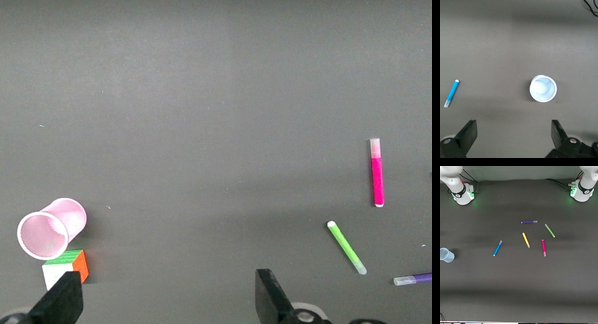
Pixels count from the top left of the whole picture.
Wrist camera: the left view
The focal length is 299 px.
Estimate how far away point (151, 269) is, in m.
0.623
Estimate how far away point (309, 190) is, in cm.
57.2
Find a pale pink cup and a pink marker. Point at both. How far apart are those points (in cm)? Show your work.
Pale pink cup: at (51, 228), depth ≈ 57.5 cm
Pink marker: at (378, 172), depth ≈ 55.0 cm
Offset in the image plane ≈ 63.0 cm
Depth offset = 57.5 - 55.0 = 2.5 cm
Distance = √(offset in the image plane² + depth offset²) = √(63.0² + 2.5²) = 63.0 cm
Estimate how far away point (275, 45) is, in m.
0.518
